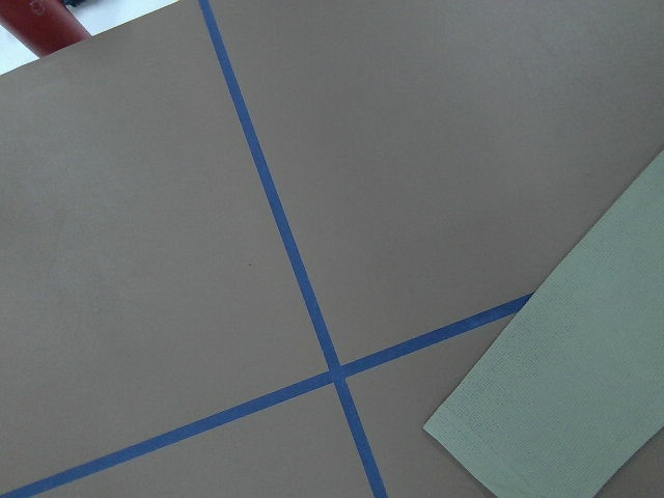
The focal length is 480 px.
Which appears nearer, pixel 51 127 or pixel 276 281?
pixel 276 281

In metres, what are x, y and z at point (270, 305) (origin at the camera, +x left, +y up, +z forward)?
(0.053, -0.046, 0.412)

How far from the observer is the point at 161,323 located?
0.418 metres

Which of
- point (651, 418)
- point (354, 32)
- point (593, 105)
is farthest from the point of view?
point (354, 32)

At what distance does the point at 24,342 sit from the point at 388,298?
324mm

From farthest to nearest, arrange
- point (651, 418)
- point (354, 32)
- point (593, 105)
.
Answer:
point (354, 32), point (593, 105), point (651, 418)

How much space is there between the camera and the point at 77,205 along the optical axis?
1.474 feet

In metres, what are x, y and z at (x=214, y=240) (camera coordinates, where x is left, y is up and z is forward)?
(0.105, 0.010, 0.429)

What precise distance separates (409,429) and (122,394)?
9.47 inches

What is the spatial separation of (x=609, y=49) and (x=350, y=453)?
1.365 feet

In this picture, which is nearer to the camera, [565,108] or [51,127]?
[565,108]

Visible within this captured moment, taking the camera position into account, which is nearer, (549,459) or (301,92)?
(549,459)

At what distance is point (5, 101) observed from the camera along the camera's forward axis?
0.481 meters

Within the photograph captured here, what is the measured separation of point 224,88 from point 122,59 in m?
0.112

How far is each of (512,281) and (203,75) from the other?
341 millimetres

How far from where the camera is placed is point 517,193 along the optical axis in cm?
41.0

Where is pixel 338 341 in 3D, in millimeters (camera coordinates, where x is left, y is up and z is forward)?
(-5, -75, 400)

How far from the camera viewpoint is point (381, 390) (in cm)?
38.9

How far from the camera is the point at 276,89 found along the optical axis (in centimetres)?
45.4

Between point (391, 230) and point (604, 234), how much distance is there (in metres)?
0.173

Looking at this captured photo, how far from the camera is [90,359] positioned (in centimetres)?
41.8

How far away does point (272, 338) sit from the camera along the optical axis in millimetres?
406

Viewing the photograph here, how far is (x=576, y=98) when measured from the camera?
1.387 ft
